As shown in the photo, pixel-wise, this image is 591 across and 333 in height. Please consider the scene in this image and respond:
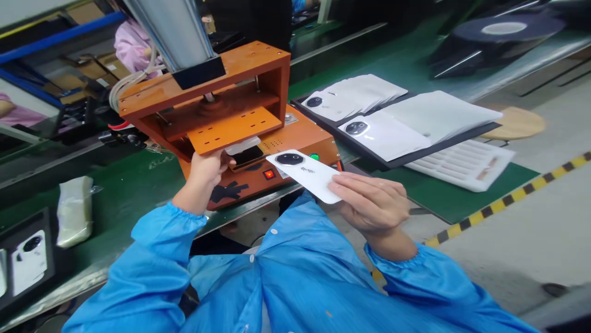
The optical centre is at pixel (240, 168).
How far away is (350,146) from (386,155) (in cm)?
8.6

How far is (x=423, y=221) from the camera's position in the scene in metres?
0.847

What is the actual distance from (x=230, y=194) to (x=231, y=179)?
0.050m

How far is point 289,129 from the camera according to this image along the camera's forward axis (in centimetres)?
38.5

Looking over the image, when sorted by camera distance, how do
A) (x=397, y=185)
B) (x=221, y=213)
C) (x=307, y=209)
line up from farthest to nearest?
(x=307, y=209) → (x=221, y=213) → (x=397, y=185)

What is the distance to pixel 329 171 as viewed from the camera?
257mm

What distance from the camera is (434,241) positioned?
0.847 metres

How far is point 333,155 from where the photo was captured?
0.367 m

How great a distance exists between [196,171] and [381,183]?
0.907 feet

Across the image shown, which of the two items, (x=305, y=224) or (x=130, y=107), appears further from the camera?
(x=305, y=224)

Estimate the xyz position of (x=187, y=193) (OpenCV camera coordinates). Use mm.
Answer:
(-92, 56, 255)

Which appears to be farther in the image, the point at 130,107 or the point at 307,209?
the point at 307,209

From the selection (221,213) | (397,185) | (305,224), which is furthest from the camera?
(305,224)

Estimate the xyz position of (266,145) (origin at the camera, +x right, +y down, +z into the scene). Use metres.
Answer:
(0.064, -0.077, 0.368)

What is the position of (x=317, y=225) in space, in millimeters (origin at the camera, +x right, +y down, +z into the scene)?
(250, 247, 485)

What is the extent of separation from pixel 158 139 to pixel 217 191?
18.9 cm

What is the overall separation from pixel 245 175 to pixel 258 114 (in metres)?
0.173

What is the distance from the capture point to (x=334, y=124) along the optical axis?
0.452 m

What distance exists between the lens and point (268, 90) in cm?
31.0

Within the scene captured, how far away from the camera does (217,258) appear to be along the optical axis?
0.430 meters

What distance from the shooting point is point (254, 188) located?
0.362 m

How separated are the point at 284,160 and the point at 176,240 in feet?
0.853

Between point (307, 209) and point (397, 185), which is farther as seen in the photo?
point (307, 209)
